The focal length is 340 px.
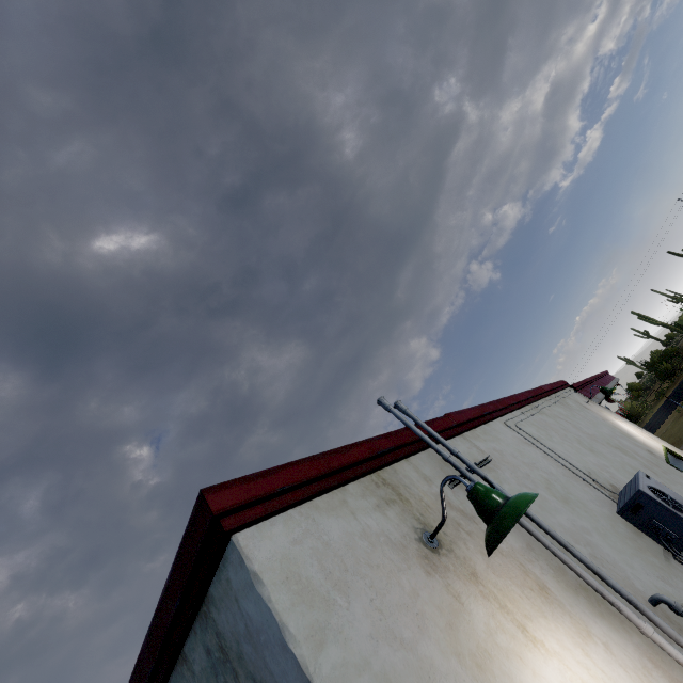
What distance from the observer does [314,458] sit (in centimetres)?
240

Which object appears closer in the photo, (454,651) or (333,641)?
(333,641)

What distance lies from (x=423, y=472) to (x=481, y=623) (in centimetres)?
116

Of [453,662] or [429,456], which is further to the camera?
[429,456]

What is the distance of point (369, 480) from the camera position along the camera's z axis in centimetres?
257

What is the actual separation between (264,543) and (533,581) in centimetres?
190

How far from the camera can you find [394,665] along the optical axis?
1.52 metres

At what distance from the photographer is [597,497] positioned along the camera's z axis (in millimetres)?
3965

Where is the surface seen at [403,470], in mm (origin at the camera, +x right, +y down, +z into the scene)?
(525, 1081, 2871)

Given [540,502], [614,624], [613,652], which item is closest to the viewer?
[613,652]

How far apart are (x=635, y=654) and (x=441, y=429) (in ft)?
6.53

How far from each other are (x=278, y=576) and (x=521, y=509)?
4.23 feet

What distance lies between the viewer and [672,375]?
33.2m

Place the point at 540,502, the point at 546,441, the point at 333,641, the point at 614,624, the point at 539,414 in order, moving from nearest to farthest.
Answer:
the point at 333,641, the point at 614,624, the point at 540,502, the point at 546,441, the point at 539,414

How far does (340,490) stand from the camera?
235cm

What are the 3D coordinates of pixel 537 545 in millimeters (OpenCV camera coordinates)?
(1550, 1618, 2703)

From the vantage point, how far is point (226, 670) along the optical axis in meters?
1.74

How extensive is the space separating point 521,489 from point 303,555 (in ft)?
8.46

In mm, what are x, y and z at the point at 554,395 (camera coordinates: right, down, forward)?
(5036, 1275, 8078)

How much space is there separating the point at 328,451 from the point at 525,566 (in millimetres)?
1621

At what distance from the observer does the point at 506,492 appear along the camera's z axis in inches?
117

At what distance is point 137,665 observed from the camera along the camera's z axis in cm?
229

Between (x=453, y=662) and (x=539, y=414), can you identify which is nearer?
(x=453, y=662)
